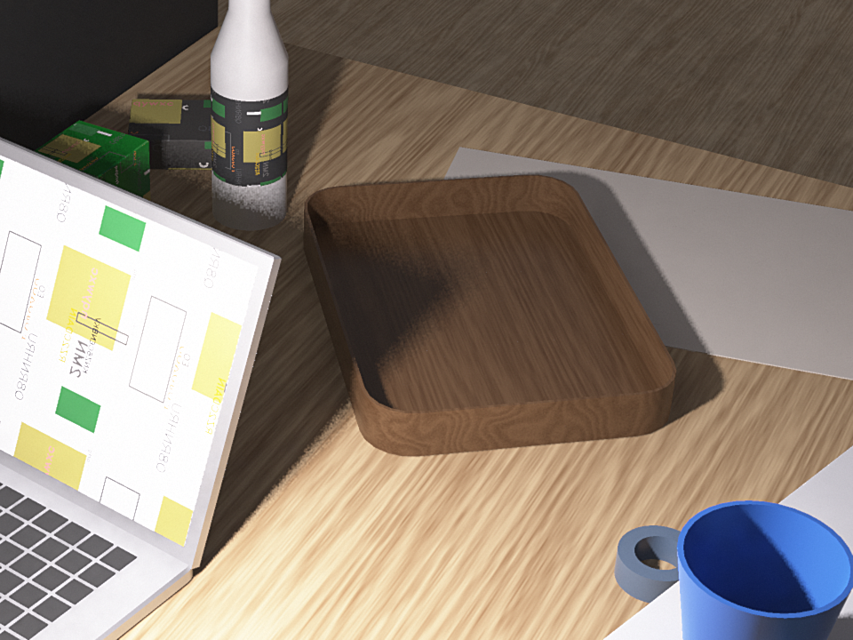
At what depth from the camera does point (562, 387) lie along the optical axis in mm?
1327

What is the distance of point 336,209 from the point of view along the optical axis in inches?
58.81

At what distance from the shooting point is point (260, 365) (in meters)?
1.337

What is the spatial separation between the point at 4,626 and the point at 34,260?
0.775 ft

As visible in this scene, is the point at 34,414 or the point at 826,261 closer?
the point at 34,414

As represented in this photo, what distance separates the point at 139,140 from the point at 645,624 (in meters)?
0.608

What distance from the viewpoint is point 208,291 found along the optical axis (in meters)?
1.113

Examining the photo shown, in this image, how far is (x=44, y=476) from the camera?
3.903ft

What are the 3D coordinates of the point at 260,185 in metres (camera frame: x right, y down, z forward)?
(-0.131, -0.106, 1.472)

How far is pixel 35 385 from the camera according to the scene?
3.897 ft

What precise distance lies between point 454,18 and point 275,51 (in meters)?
2.752

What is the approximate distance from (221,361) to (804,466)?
0.418 m

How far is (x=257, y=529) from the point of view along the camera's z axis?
1.186 meters

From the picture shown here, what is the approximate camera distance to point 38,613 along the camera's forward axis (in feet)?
3.583

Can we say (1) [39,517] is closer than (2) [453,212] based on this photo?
Yes

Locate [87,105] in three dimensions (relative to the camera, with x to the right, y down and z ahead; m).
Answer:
(-0.299, -0.189, 1.646)

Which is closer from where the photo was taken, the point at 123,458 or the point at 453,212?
the point at 123,458
